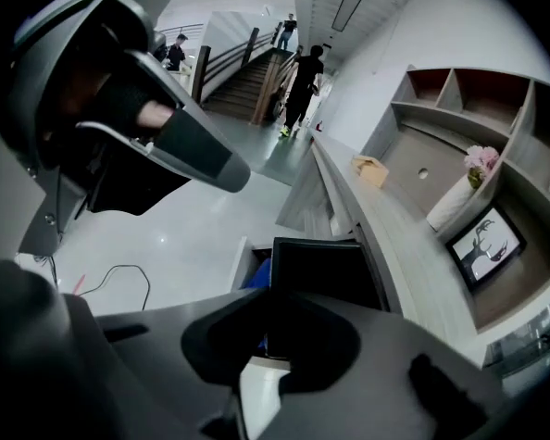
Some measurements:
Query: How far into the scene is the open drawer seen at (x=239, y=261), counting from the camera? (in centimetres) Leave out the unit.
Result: 22.5
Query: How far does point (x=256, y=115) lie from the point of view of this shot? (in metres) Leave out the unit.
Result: 2.155
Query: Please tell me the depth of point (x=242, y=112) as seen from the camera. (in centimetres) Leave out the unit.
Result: 226.4
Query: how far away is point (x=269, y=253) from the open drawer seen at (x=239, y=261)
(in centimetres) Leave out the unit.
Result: 6.6
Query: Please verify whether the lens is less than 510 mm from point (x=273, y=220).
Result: no
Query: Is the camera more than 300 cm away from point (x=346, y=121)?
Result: no
